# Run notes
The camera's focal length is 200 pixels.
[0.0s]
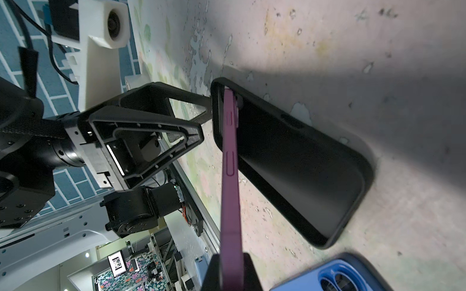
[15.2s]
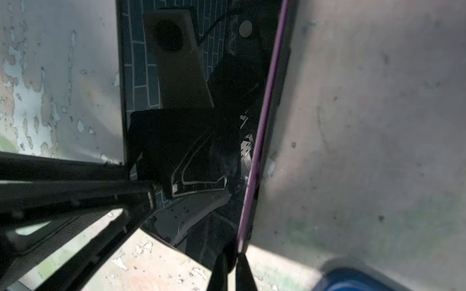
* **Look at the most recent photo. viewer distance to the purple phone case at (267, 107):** 0.083 m
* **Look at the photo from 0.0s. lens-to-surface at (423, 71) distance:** 0.079 m
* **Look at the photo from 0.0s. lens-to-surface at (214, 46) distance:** 0.195 m
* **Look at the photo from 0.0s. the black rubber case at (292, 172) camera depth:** 0.142 m
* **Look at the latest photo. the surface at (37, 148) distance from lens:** 0.151 m
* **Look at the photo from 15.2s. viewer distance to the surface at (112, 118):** 0.116 m
